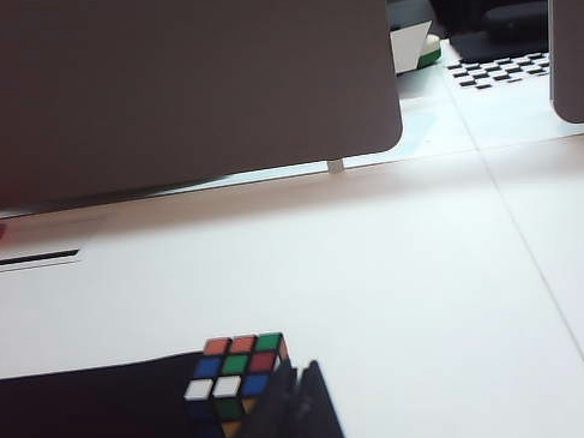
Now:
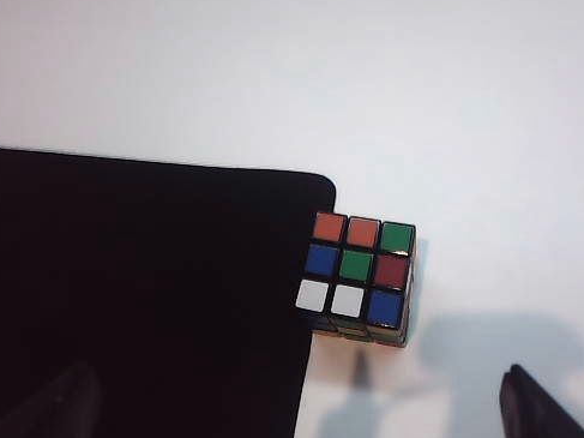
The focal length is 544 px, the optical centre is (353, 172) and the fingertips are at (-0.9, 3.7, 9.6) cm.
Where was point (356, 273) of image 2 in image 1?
[235, 368]
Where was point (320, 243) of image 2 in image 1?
[208, 357]
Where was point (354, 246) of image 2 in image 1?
[235, 353]
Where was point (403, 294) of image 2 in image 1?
[271, 373]
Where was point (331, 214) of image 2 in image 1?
[218, 339]
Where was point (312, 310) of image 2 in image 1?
[198, 400]
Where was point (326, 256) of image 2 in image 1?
[212, 364]
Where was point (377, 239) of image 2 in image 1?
[253, 345]
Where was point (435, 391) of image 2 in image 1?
out of view
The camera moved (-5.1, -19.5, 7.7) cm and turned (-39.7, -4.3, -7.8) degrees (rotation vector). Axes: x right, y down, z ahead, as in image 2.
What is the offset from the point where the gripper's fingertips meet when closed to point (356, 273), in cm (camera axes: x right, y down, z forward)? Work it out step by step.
Match in image 1: (235, 368)
Lens distortion: small
Without the rotation = (235, 368) rotated by (39.7, 4.3, 7.8) degrees = (279, -39)
Disparity in y = -39 - 273 = -312 px
Pixels from centre = -39 - 172 = -211 px
Depth = (focal length * move down - pixels from centre * move ahead) / disparity = (544 * (-19.5) - (-211) * 7.7) / (-312) = (-10608 - (-1624.7)) / (-312) = -8983.3 / (-312) = 28.8 cm
Right of the camera = (x - centre x) * depth / focal length = (356 - 353) * 28.8 / 544 = 0.2 cm
Down from the camera = (y - centre y) * depth / focal length = (273 - 172) * 28.8 / 544 = 5.3 cm
From the fingertips = (right, down, depth) - fingertips = (0.2, 5.3, 28.8) - (-0.9, 3.7, 9.6) = (1.1, 1.6, 19.2) cm
Would the fingertips close on that exact spot? no
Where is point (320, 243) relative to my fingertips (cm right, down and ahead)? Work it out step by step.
Match in image 1: (208, 357)
Lens distortion: small
Without the rotation = (208, 357) rotated by (39.7, 4.3, 7.8) degrees = (252, -54)
Disparity in y = -54 - 243 = -297 px
Pixels from centre = -54 - 172 = -226 px
Depth = (focal length * move down - pixels from centre * move ahead) / disparity = (544 * (-19.5) - (-226) * 7.7) / (-297) = (-10608 - (-1740.2)) / (-297) = -8867.8 / (-297) = 29.9 cm
Right of the camera = (x - centre x) * depth / focal length = (320 - 353) * 29.9 / 544 = -1.8 cm
Down from the camera = (y - centre y) * depth / focal length = (243 - 172) * 29.9 / 544 = 3.9 cm
From the fingertips = (right, down, depth) - fingertips = (-1.8, 3.9, 29.9) - (-0.9, 3.7, 9.6) = (-0.9, 0.2, 20.3) cm
Would the fingertips close on that exact spot? no
